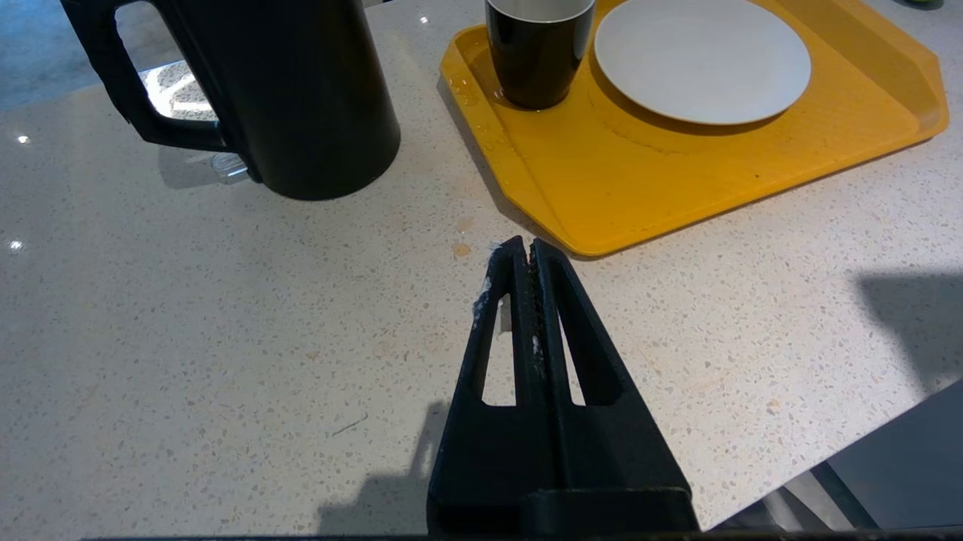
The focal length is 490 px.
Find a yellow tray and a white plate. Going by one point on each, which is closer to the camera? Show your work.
Yellow tray: at (617, 173), depth ~ 41.8 cm
White plate: at (703, 58), depth ~ 47.4 cm
Comparison: 41.8 < 47.4
Closer to the camera: yellow tray
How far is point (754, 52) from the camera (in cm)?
47.5
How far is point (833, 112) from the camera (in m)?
0.448
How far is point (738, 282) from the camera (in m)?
0.365
